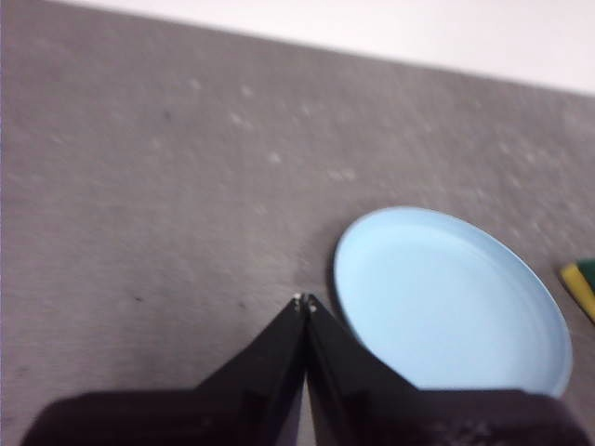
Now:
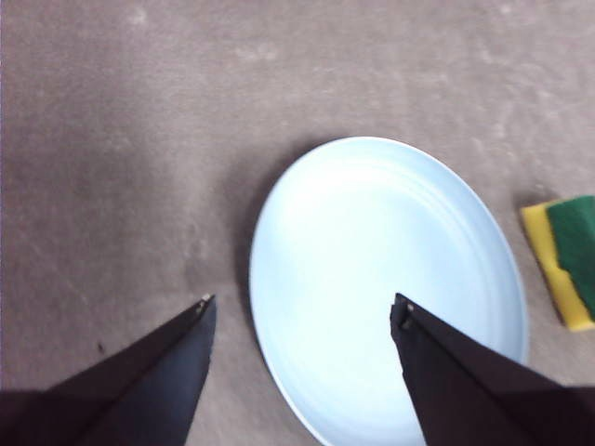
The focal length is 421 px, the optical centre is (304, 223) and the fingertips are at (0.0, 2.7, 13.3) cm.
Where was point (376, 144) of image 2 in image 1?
[420, 213]
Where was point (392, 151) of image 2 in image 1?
[431, 218]
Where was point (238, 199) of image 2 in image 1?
[328, 242]
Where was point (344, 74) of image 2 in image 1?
[401, 187]
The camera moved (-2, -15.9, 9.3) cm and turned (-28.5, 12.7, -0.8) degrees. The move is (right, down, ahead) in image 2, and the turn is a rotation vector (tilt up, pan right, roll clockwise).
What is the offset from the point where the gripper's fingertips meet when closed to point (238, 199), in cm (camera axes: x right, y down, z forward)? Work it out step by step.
Same point in image 1: (328, 242)
Lens distortion: small
With the camera's turn undone = (328, 242) rotated by (28.5, -12.7, 0.8) degrees = (231, 16)
Disparity in y = 16 - 199 = -183 px
Pixels from centre = 16 - 223 = -207 px
Depth = (focal length * move down - pixels from centre * move ahead) / disparity = (421 * (-15.9) - (-207) * 9.3) / (-183) = (-6693.9 - (-1925.1)) / (-183) = -4768.8 / (-183) = 26.1 cm
Right of the camera = (x - centre x) * depth / focal length = (238 - 304) * 26.1 / 421 = -4.1 cm
Down from the camera = (y - centre y) * depth / focal length = (199 - 223) * 26.1 / 421 = -1.5 cm
Offset = (right, down, depth) - fingertips = (-4.1, -1.5, 26.1) - (0.0, 2.7, 13.3) = (-4.1, -4.2, 12.8) cm
Between the fingers? no
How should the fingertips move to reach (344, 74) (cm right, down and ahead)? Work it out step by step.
Same point in image 1: (401, 187)
Lens distortion: small
With the camera's turn undone = (401, 187) rotated by (28.5, -12.7, 0.8) degrees = (315, -49)
Disparity in y = -49 - 74 = -123 px
Pixels from centre = -49 - 223 = -272 px
Depth = (focal length * move down - pixels from centre * move ahead) / disparity = (421 * (-15.9) - (-272) * 9.3) / (-123) = (-6693.9 - (-2529.6)) / (-123) = -4164.3 / (-123) = 33.9 cm
Right of the camera = (x - centre x) * depth / focal length = (344 - 304) * 33.9 / 421 = 3.2 cm
Down from the camera = (y - centre y) * depth / focal length = (74 - 223) * 33.9 / 421 = -12.0 cm
Offset = (right, down, depth) - fingertips = (3.2, -12.0, 33.9) - (0.0, 2.7, 13.3) = (3.2, -14.7, 20.6) cm
Between the fingers? no
